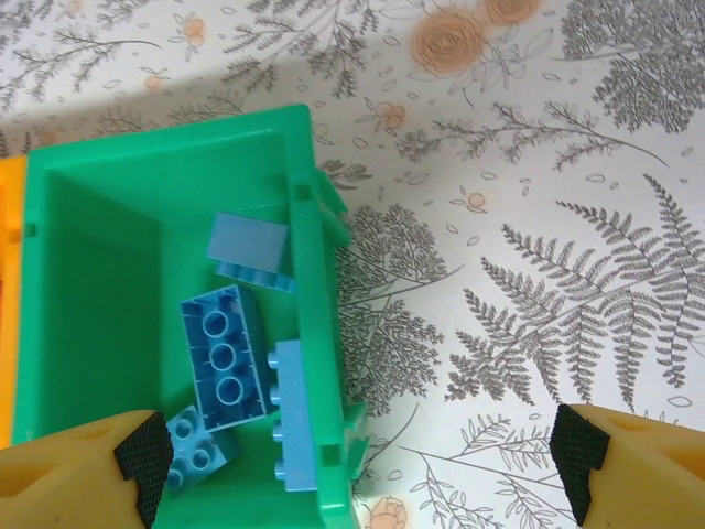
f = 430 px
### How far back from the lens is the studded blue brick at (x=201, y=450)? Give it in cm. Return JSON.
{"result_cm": 19.6}

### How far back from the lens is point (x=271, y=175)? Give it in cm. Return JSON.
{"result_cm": 19.6}

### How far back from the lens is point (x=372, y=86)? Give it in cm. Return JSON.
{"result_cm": 24.1}

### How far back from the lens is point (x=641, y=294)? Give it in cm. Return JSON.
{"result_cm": 20.1}

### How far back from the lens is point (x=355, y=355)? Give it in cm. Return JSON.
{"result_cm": 21.8}

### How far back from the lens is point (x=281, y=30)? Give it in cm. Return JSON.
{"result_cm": 25.7}

